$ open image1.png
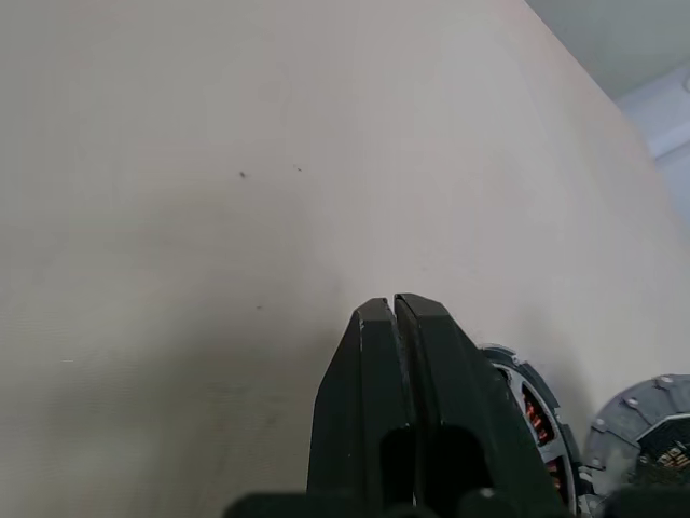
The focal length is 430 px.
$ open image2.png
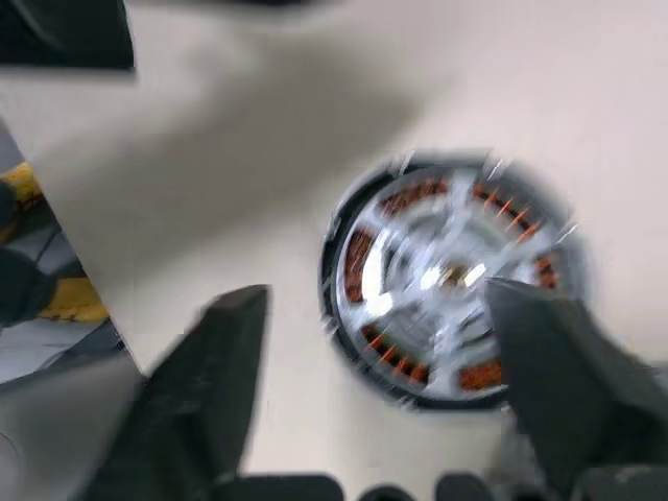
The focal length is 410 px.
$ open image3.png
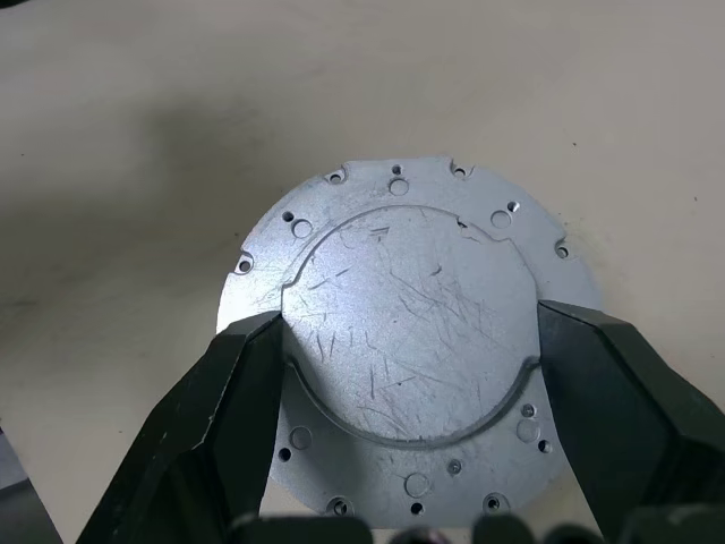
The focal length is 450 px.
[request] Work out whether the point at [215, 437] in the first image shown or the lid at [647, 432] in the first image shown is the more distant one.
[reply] the lid at [647, 432] in the first image shown
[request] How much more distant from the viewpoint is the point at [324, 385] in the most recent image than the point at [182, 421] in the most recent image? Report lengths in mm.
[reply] 32 mm
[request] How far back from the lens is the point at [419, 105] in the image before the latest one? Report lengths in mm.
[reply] 205 mm
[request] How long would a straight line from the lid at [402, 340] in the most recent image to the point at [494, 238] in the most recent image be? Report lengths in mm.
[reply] 32 mm
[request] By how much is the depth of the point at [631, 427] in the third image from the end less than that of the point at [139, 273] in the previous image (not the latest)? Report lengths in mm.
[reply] 52 mm
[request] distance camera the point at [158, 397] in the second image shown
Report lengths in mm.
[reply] 62 mm
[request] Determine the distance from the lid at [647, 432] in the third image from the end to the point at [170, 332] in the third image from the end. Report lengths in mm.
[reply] 157 mm
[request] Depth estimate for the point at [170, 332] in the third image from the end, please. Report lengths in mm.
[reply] 105 mm
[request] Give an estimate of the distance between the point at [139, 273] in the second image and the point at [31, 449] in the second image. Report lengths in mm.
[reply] 160 mm
